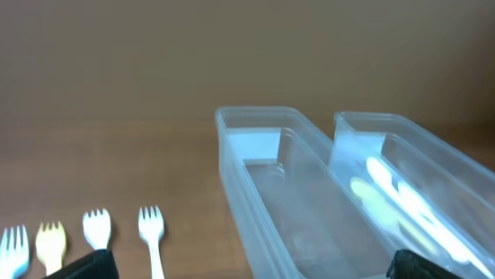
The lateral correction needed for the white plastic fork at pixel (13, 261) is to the left.
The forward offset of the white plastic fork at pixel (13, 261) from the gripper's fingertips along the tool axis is 13.4 cm.
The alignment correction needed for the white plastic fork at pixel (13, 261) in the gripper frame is 23.2 cm left and 13.7 cm down.
